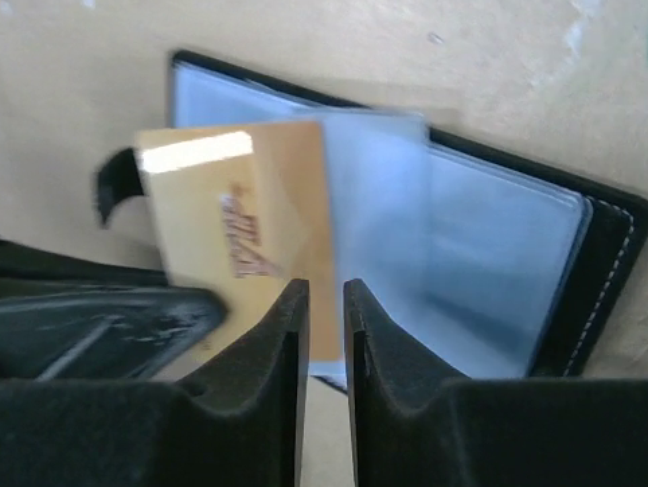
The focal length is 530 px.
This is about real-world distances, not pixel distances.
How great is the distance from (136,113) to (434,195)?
138 mm

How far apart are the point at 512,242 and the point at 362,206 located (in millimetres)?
43

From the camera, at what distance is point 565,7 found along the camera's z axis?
113mm

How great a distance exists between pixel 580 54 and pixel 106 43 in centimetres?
17.9

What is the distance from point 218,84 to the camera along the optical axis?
0.571 feet

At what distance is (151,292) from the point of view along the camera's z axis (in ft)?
0.550

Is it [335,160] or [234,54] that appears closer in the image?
[335,160]

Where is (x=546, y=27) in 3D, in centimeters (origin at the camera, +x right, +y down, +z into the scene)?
(5.0, -4.9, 11.7)

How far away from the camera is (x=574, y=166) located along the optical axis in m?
0.123

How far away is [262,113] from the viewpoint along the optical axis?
0.168 meters

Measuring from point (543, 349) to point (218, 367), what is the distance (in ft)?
0.286

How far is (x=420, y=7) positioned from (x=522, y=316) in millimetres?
83

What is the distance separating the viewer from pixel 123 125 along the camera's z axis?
0.736 ft

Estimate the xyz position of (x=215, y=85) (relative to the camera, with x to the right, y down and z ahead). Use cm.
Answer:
(-3.6, -5.3, 17.5)

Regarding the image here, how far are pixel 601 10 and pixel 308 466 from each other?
0.648 feet

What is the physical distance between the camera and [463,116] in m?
0.135

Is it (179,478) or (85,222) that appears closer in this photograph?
(179,478)

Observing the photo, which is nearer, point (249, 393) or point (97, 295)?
point (249, 393)

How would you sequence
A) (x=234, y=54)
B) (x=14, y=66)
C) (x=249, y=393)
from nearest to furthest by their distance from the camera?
(x=249, y=393)
(x=234, y=54)
(x=14, y=66)

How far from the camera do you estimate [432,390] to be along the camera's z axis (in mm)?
73

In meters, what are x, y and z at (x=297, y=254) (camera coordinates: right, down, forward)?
(-0.008, 0.003, 0.165)

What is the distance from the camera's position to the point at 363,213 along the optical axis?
0.152m

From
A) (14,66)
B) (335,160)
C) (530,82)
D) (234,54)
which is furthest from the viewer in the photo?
(14,66)
